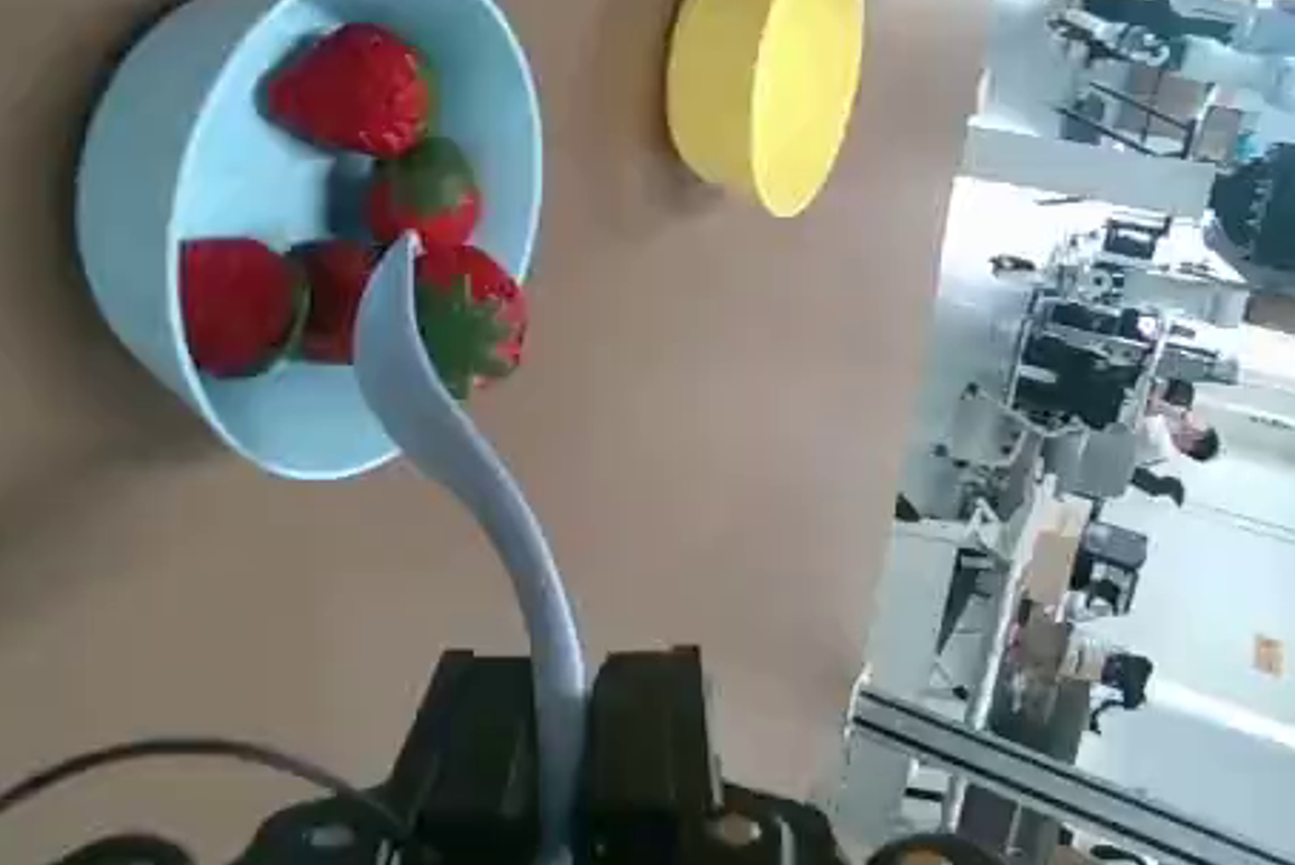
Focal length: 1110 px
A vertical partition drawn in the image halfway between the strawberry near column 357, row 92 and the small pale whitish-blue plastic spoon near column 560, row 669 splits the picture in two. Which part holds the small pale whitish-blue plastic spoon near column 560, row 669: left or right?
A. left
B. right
B.

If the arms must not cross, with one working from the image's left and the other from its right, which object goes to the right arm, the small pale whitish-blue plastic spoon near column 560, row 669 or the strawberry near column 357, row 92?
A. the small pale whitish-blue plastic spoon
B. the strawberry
A.

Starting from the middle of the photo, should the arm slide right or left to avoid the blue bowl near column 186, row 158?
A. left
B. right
B.

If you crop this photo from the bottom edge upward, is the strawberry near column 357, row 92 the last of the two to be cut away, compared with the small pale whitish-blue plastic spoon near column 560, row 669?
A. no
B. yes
B.

